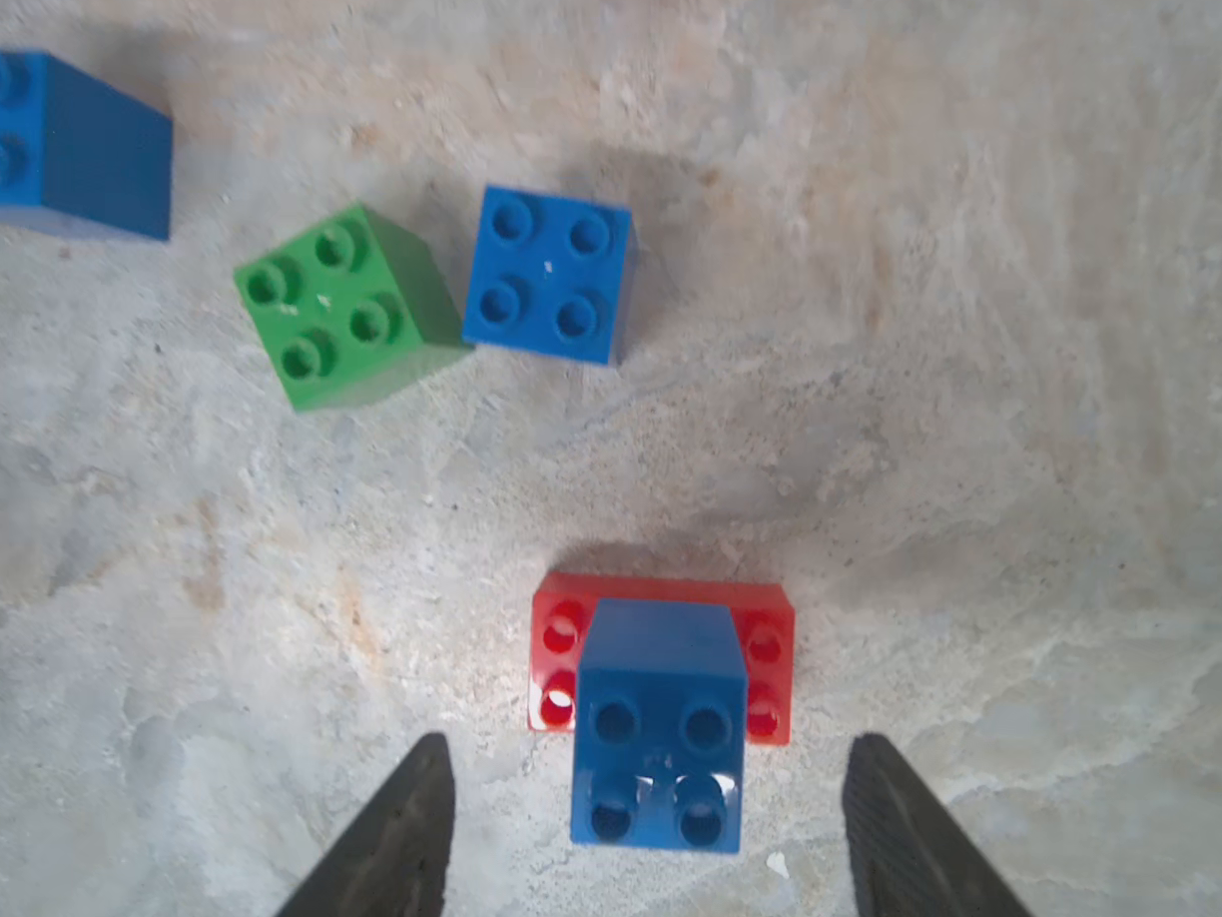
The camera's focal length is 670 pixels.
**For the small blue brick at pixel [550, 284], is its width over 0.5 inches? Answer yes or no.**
yes

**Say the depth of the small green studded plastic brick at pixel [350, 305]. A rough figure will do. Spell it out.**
six inches

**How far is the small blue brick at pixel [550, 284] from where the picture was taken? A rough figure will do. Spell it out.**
six inches

